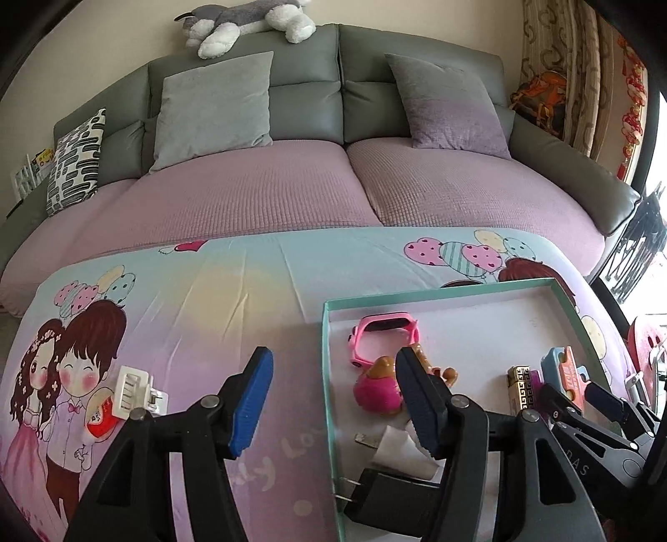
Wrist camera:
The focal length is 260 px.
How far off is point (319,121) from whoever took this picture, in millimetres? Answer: 723 mm
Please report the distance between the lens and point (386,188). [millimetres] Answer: 485 mm
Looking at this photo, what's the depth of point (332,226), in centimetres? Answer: 39.3 cm
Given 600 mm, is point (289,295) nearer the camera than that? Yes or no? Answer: Yes
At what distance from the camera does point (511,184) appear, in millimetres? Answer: 500 mm
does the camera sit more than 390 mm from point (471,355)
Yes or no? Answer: No
